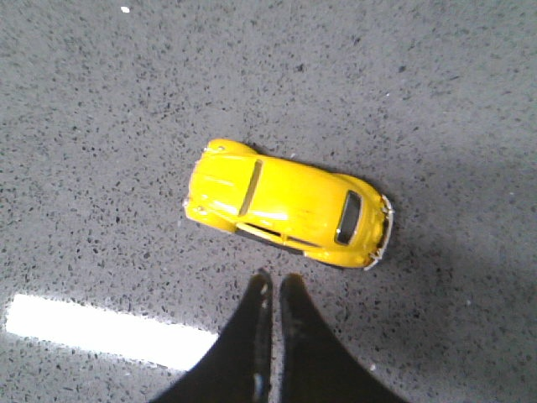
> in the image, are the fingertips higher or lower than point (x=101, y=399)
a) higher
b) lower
a
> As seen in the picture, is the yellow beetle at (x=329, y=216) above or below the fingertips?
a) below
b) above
b
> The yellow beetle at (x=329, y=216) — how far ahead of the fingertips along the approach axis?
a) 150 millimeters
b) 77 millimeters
b
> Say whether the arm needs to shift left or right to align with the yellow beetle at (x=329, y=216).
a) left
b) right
b
